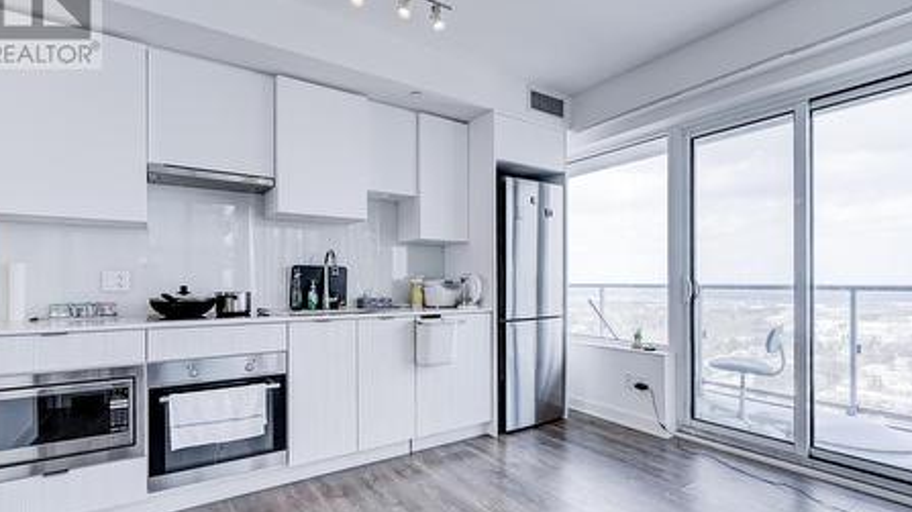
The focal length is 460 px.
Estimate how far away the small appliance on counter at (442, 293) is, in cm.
343.2
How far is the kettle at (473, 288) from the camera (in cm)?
344.9
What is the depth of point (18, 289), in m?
2.199
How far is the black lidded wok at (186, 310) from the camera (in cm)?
237.9
